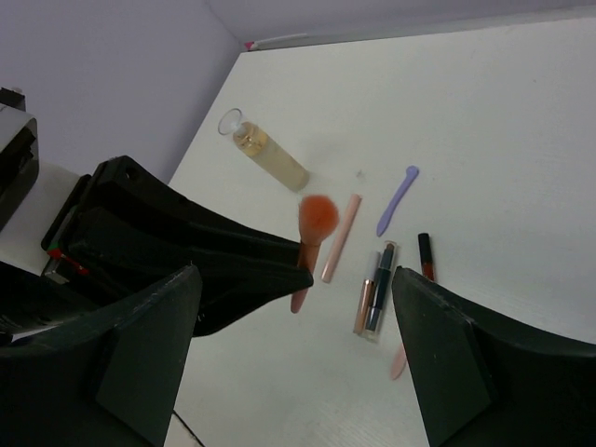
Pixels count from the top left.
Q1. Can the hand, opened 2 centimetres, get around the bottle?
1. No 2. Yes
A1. 1

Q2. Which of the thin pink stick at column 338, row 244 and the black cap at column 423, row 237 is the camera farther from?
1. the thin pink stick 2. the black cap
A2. 1

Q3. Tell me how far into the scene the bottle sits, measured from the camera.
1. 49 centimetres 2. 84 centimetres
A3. 1

